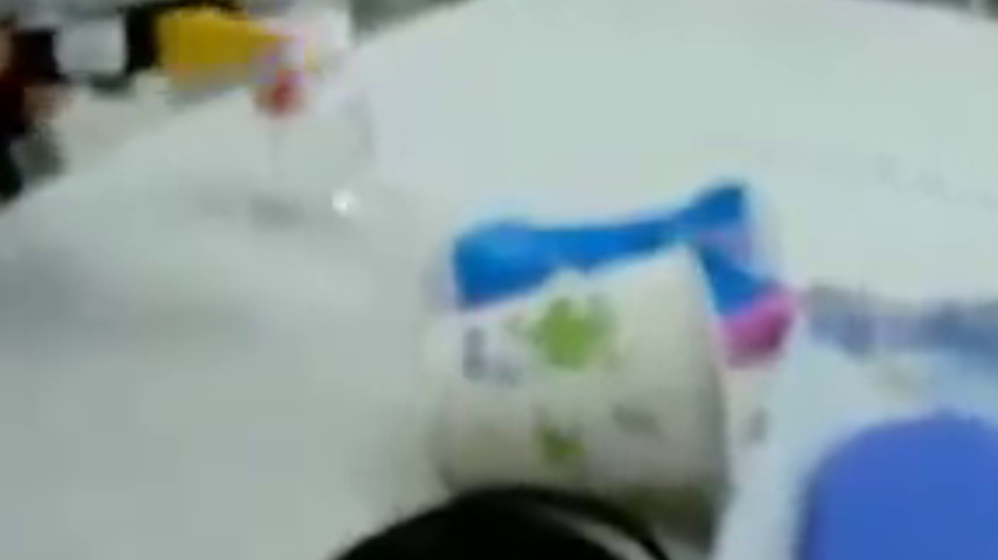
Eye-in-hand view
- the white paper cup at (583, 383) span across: 78 mm.
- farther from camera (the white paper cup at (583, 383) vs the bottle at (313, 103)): The bottle.
